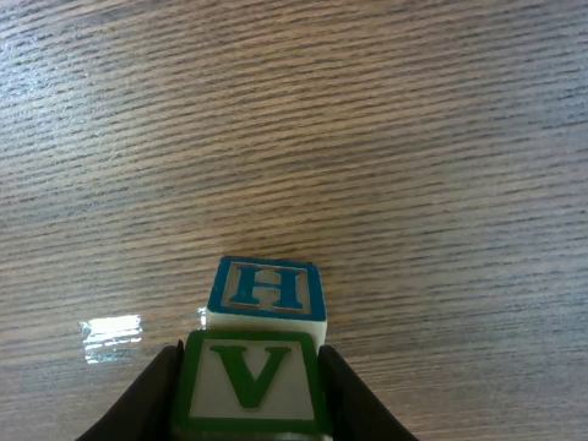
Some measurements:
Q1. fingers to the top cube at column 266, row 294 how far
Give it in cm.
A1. 1.9 centimeters

